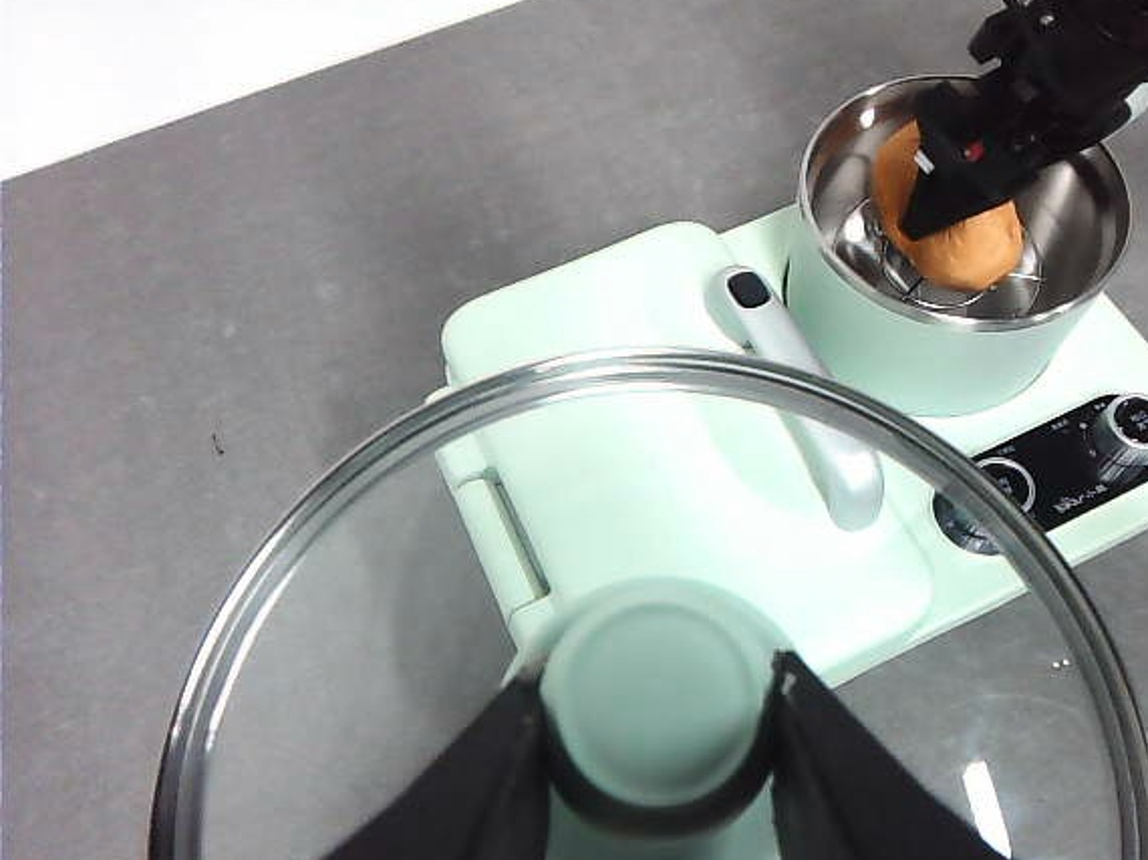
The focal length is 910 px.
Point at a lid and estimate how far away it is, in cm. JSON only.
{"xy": [607, 520], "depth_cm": 42.8}
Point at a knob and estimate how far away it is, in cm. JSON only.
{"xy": [1134, 427], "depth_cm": 46.3}
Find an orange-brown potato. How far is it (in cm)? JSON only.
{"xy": [973, 252], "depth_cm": 43.9}
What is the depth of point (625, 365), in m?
0.18
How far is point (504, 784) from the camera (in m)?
0.09
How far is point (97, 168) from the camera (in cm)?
65.0
